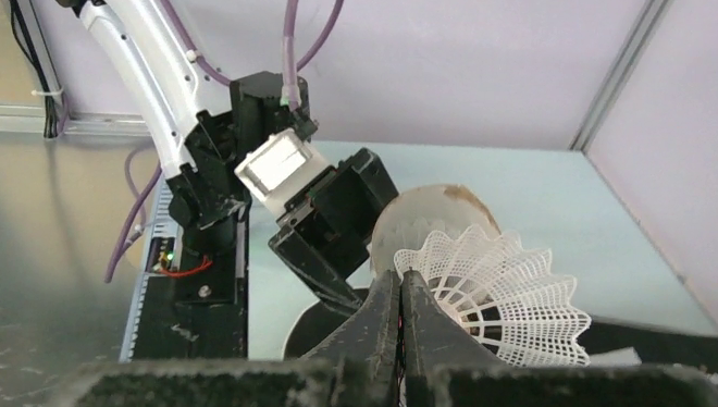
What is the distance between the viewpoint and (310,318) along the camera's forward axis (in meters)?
0.585

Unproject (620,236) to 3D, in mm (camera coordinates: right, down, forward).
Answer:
(475, 60, 806)

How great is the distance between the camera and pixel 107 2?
0.478 m

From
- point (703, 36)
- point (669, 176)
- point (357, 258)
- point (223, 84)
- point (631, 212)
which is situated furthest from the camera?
point (631, 212)

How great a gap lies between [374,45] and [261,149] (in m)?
0.577

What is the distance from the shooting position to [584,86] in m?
0.936

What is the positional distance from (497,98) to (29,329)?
0.829 meters

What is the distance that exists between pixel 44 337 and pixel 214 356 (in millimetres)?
184

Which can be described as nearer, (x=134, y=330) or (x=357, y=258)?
(x=357, y=258)

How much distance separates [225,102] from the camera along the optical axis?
0.482 metres

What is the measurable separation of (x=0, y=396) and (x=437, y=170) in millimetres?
684

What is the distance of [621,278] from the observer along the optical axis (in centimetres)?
72.8

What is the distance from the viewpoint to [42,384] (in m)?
0.504

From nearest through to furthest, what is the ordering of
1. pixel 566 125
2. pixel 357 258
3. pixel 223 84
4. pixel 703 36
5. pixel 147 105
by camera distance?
pixel 357 258 → pixel 223 84 → pixel 147 105 → pixel 703 36 → pixel 566 125

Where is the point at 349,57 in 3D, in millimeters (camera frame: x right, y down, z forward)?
(-14, -257, 840)

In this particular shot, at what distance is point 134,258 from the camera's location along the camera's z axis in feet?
2.100

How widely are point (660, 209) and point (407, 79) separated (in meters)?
0.528

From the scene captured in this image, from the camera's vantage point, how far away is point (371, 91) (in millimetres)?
891

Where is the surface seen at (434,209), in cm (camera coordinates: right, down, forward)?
(4.0, 0.3, 24.2)

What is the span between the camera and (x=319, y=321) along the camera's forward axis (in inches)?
22.94

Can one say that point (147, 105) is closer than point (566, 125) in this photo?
Yes

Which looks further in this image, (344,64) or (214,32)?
(344,64)

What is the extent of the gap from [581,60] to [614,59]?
0.234ft
